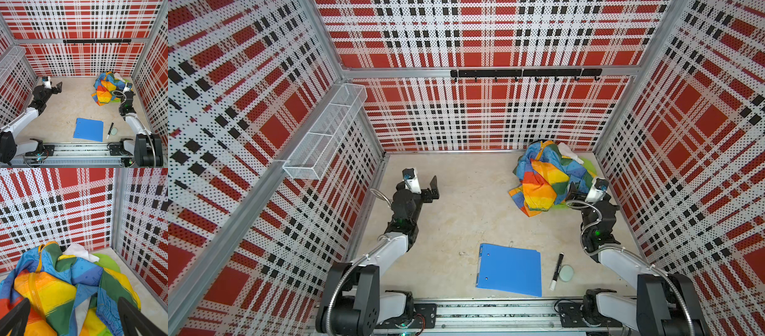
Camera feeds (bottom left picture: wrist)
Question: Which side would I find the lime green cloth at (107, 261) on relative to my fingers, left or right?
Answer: right

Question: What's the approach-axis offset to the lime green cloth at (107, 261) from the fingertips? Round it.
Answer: That'd be 25 cm.

